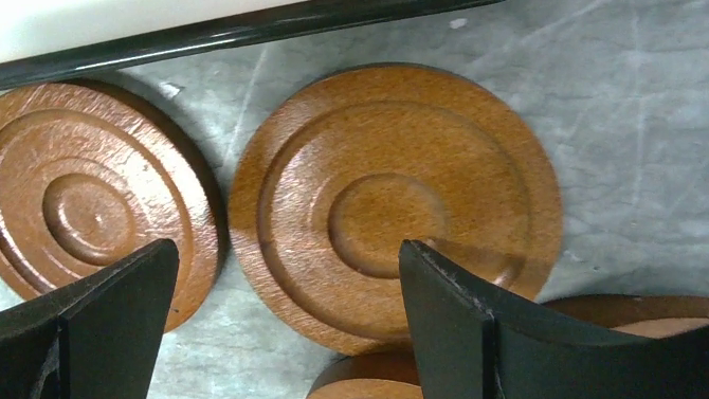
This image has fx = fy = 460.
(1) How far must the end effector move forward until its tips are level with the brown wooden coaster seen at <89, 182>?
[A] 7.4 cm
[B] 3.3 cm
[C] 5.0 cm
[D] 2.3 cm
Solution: [B] 3.3 cm
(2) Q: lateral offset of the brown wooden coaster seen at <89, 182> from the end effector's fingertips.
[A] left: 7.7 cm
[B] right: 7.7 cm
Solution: [A] left: 7.7 cm
